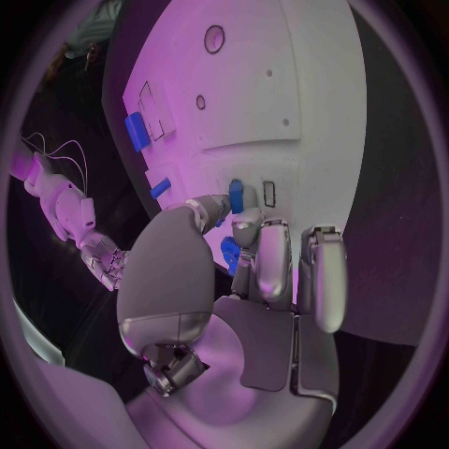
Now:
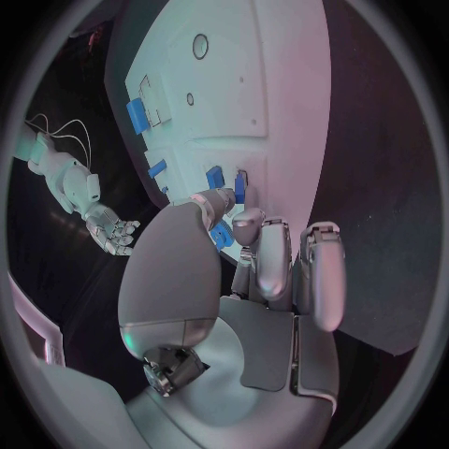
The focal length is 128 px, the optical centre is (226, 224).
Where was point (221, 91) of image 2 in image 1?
[242, 88]
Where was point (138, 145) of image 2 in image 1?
[138, 164]
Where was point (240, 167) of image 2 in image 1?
[266, 178]
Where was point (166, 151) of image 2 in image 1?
[169, 167]
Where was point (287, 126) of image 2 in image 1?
[323, 127]
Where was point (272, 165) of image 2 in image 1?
[305, 172]
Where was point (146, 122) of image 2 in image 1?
[146, 137]
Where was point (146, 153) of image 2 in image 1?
[147, 173]
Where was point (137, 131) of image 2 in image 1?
[137, 148]
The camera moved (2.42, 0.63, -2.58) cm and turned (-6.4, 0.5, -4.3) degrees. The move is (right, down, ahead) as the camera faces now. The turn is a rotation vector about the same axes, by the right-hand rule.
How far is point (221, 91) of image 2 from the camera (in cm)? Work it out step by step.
Same point in image 1: (242, 88)
Lens distortion: too large to triangulate
Depth by eye ≈ 9.5 cm
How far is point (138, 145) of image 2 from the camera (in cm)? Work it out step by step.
Same point in image 1: (138, 164)
Lens distortion: too large to triangulate
Depth by eye ≈ 30.7 cm
